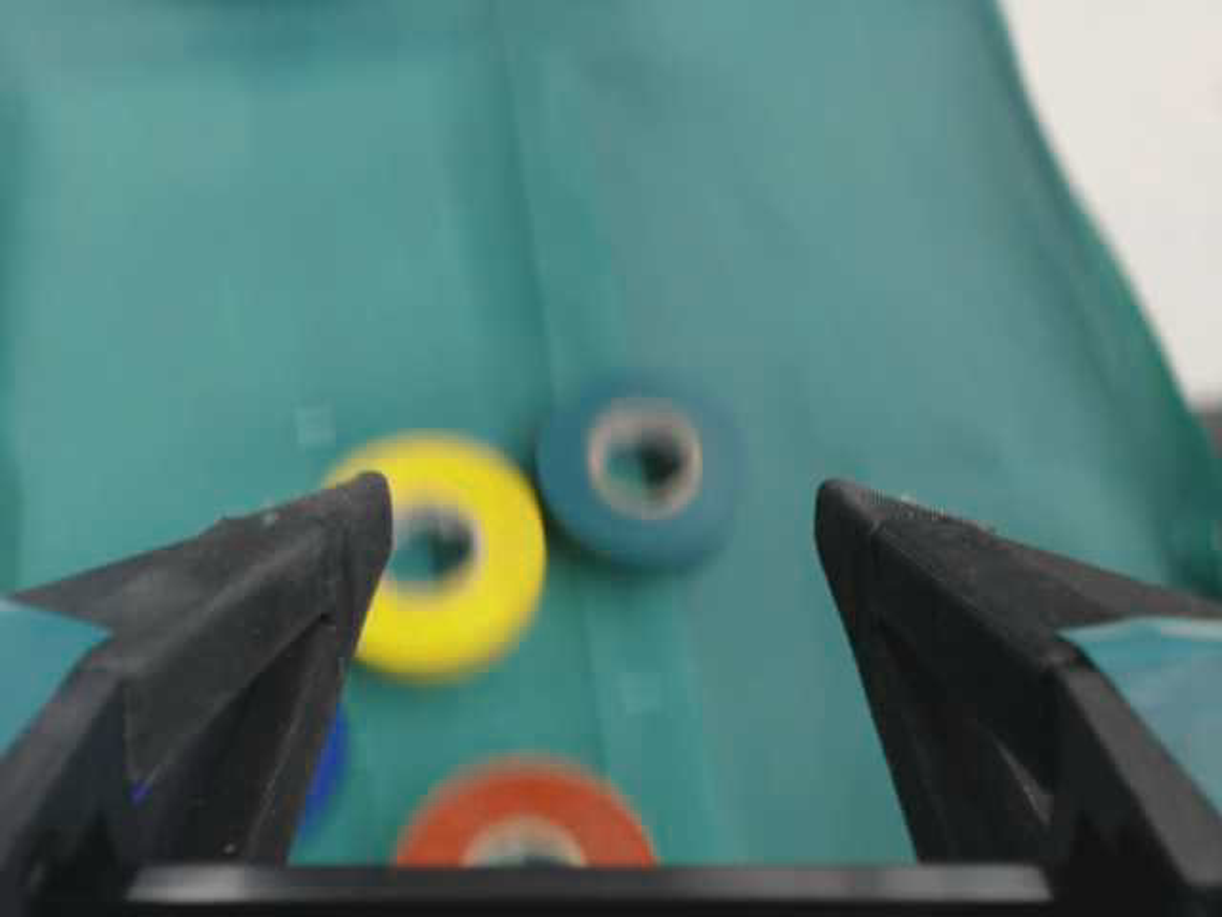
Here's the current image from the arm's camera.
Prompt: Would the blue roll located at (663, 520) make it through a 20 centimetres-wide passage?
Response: yes

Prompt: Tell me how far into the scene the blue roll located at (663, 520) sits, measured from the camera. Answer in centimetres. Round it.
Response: approx. 39 centimetres

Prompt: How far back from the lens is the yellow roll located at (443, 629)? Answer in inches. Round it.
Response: approx. 15 inches

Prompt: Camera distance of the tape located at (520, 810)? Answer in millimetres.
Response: approx. 350 millimetres

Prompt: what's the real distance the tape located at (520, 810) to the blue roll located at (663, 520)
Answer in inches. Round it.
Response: approx. 4 inches

